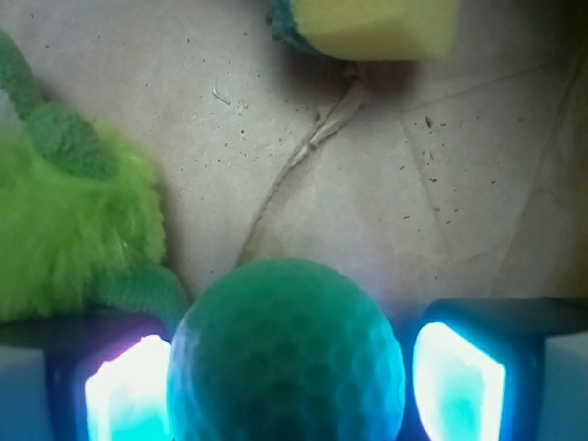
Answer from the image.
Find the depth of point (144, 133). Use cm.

8.3 cm.

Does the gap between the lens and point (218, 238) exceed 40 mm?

yes

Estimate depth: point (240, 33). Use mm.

Maybe 82 mm.

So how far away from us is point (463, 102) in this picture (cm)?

8.4 cm, roughly.

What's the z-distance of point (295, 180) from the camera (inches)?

Close to 3.4 in.

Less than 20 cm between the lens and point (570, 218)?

yes

